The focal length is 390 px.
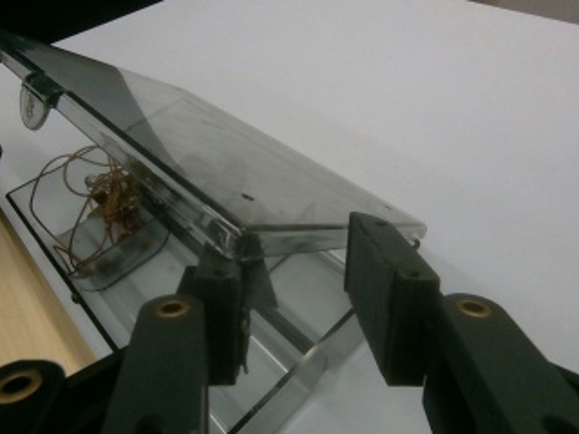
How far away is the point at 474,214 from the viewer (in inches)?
9.50

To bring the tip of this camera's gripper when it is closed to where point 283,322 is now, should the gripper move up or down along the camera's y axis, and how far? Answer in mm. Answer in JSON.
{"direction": "down", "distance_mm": 46}

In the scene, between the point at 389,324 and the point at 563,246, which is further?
the point at 563,246

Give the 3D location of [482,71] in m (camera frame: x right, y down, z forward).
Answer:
(0.164, -0.125, 0.347)

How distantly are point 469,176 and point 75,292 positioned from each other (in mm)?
238

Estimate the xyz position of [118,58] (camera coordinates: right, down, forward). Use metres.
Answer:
(-0.177, -0.164, 0.394)

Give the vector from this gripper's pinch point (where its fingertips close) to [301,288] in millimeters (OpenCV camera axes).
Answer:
(5, 31, 97)

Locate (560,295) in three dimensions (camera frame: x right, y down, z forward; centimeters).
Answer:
(13.4, 3.9, 20.5)

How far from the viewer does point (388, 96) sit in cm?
32.7

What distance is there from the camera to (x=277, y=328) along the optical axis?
0.634 ft

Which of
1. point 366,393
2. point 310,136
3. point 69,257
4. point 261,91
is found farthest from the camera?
point 261,91

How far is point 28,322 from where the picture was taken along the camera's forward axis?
22.2cm

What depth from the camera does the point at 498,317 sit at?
7.3 cm

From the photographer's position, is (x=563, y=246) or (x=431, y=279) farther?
(x=563, y=246)

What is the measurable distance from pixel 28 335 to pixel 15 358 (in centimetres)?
1.4

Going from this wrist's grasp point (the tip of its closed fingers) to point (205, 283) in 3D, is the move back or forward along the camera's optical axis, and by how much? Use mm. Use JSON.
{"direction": "back", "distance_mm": 36}

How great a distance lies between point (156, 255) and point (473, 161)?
8.44 inches

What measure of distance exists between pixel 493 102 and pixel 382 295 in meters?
0.29

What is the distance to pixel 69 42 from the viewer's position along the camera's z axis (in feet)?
1.41

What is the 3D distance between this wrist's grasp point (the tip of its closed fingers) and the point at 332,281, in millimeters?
106

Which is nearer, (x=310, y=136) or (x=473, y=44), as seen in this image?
(x=310, y=136)

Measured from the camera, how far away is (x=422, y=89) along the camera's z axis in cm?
33.2

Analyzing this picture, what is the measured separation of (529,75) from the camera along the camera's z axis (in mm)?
339

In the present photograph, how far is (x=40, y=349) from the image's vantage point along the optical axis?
0.689ft

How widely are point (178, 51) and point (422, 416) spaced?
1.260 feet

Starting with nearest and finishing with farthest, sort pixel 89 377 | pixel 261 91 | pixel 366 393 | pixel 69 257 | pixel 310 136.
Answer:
pixel 89 377
pixel 366 393
pixel 69 257
pixel 310 136
pixel 261 91
